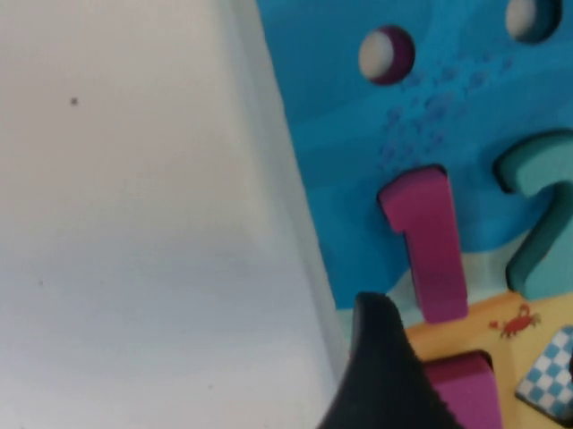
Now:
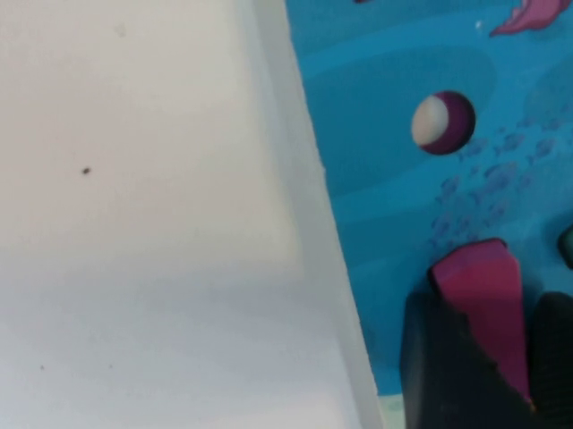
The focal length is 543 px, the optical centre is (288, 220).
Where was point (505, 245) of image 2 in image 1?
[444, 170]
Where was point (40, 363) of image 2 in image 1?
[39, 280]
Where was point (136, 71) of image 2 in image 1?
[119, 16]
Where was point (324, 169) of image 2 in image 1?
[284, 102]
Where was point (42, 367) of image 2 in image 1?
[41, 284]
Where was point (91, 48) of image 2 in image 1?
out of view
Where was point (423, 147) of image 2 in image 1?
[370, 79]
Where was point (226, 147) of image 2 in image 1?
[199, 85]
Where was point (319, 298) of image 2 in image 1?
[284, 223]
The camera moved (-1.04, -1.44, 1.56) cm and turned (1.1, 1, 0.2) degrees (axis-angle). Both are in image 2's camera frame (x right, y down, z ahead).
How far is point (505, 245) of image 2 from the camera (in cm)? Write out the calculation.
Same point in image 1: (444, 170)
Lens distortion: small
Without the rotation = (444, 170) rotated by (-1.1, -1, -0.2) degrees = (433, 180)
Disparity in x = 433 - 505 = -72 px
Pixels from centre = 433 - 288 = 145 px
Depth = (focal length · move right - pixels from centre · move ahead) / disparity = (543 · (-1.04) - 145 · 1.56) / (-72) = (-564.72 - 226.2) / (-72) = -790.92 / (-72) = 11.0 cm
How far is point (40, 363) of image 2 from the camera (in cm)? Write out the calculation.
Same point in image 1: (39, 280)
Lens distortion: small
Without the rotation = (39, 280) rotated by (-1.1, -1, -0.2) degrees = (27, 292)
Disparity in y = 292 - 363 = -71 px
Pixels from centre = 292 - 220 = 72 px
Depth = (focal length · move down - pixels from centre · move ahead) / disparity = (543 · (-1.44) - 72 · 1.56) / (-71) = (-781.92 - 112.32) / (-71) = -894.24 / (-71) = 12.6 cm
